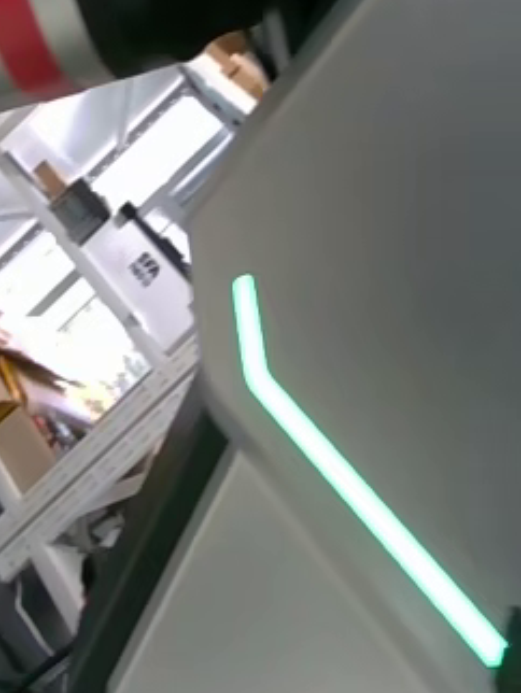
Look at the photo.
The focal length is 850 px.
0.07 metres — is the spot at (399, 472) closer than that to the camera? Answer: no
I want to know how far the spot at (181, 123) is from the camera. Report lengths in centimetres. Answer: around 374.4 centimetres
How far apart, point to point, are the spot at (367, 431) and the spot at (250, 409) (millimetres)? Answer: around 25 millimetres
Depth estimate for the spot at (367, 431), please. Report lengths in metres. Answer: around 0.153 metres
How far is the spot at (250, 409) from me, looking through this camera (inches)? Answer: around 6.6 inches
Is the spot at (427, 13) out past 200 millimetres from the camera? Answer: no
